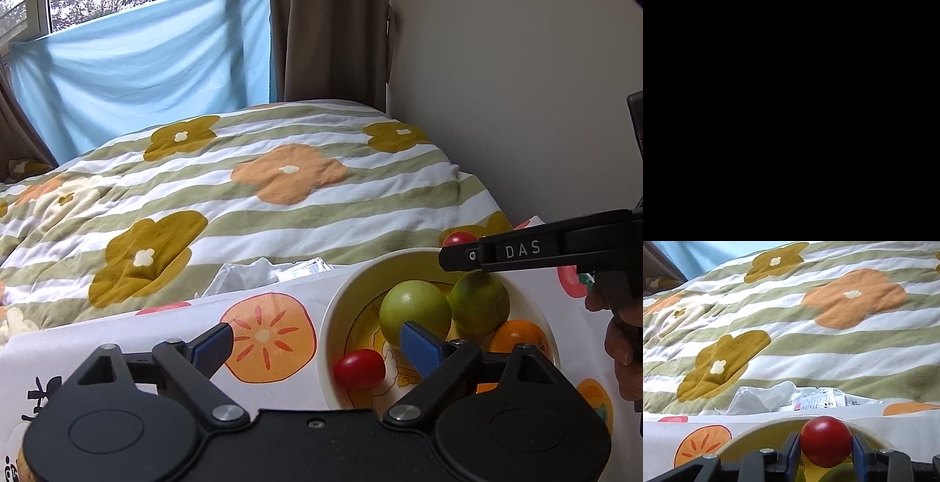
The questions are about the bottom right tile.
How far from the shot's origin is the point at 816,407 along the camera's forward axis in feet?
1.356

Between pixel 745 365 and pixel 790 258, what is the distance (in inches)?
22.12

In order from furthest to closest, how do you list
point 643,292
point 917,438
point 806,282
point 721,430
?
point 643,292 > point 806,282 > point 721,430 > point 917,438

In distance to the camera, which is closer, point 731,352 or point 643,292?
point 731,352

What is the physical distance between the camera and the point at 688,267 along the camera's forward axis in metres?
1.564

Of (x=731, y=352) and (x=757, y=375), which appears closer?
(x=757, y=375)

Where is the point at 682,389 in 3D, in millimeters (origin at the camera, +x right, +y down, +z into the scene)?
(-316, 77, 708)

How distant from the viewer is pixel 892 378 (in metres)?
0.464

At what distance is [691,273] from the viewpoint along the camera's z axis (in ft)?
5.228

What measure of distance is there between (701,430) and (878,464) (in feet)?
0.830

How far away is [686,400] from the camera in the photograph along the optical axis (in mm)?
657

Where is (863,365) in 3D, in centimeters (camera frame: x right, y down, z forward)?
(14.7, 0.7, 52.4)

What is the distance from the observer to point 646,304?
124.3 centimetres

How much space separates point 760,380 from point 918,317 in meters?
0.397

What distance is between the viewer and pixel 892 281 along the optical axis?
69.3 centimetres

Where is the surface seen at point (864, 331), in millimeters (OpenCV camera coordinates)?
(170, -72, 593)

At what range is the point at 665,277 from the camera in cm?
154.7

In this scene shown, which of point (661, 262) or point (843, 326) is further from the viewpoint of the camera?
point (661, 262)

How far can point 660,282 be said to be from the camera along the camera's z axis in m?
1.524

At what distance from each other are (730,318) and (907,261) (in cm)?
61.4

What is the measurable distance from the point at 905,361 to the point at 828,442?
1.354 feet

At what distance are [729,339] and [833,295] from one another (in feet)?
1.074

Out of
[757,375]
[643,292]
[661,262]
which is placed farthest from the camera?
[643,292]
